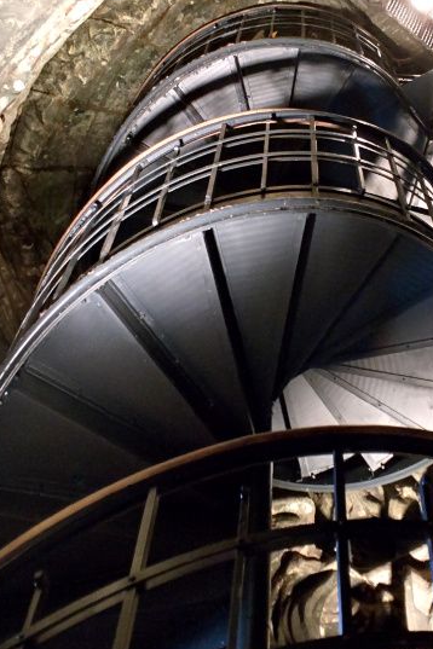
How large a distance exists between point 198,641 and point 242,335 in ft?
7.06

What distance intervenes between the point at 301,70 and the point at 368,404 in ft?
12.0

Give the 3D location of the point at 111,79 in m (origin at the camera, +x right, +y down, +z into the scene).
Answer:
(-1.36, -3.20, 10.50)

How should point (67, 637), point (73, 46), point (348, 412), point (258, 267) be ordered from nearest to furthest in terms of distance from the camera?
point (67, 637), point (258, 267), point (348, 412), point (73, 46)

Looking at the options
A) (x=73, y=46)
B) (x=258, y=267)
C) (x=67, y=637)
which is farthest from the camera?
(x=73, y=46)

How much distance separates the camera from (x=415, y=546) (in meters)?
8.15

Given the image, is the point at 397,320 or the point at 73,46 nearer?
the point at 397,320

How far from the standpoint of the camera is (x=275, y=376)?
5823mm

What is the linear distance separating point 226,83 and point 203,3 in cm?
325

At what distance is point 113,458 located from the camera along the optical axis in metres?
5.68

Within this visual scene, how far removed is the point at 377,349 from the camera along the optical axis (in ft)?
20.9

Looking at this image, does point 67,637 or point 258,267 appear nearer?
point 67,637

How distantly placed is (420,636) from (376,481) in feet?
12.0

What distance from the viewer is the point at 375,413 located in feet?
22.9

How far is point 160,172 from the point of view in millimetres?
6460

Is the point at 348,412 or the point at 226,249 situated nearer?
the point at 226,249

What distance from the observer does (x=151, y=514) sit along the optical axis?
3746 millimetres

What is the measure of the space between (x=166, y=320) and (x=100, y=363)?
1.82 feet

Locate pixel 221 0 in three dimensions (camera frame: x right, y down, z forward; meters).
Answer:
(0.09, -4.55, 11.26)

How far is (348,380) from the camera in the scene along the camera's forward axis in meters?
6.85

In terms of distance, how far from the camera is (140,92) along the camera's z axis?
32.8 ft

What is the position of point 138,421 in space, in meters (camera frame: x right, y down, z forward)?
(-0.57, 0.72, 5.74)

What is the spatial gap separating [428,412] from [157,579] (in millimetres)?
4034
